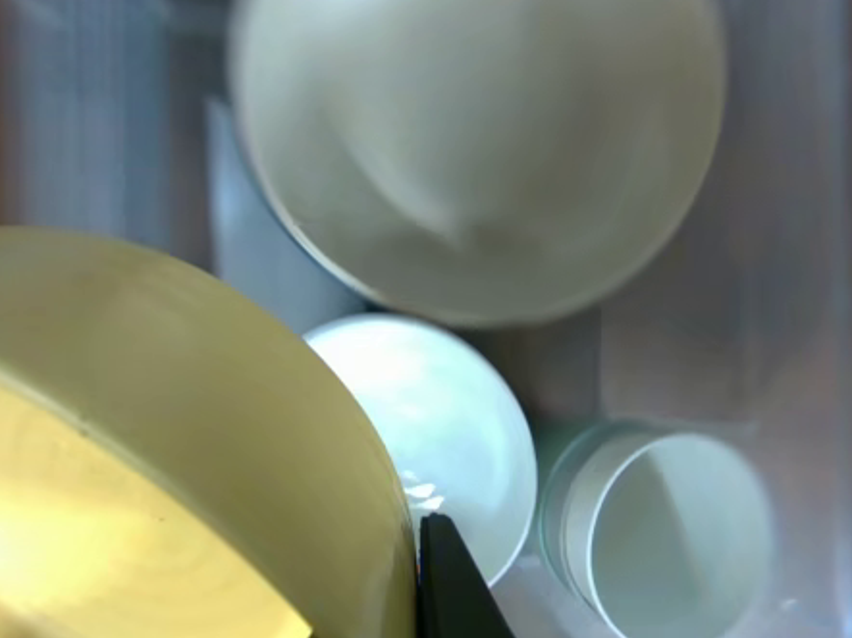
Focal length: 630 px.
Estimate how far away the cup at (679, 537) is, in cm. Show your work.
Actual size ≈ 8.6 cm
Edge pixels: (540, 537), (772, 537)
Size in the image = 772 − 540 = 232 px
Distance from the camera = focal length × actual size / size in the image = 630 × 8.6 / 232 = 23.4 cm
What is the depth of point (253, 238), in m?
0.308
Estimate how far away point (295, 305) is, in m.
0.313
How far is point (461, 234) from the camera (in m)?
0.321
